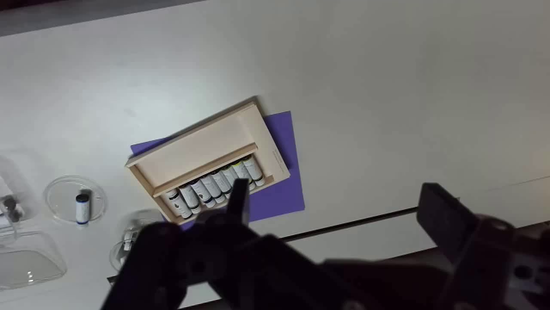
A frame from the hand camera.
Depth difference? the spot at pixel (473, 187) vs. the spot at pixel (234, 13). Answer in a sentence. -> The depth of the spot at pixel (473, 187) minus the depth of the spot at pixel (234, 13) comes out to 11.7 inches.
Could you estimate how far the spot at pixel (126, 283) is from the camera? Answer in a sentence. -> Along the camera's viewing axis, the spot at pixel (126, 283) is 3.3 inches out.
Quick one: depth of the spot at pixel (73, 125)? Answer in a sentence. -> The spot at pixel (73, 125) sits 23.2 inches from the camera.
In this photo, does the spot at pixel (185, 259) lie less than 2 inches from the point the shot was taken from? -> no
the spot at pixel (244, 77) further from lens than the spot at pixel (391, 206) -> no
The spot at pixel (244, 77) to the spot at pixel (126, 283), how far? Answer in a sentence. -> distance from the spot at pixel (244, 77) to the spot at pixel (126, 283) is roughly 21.6 inches
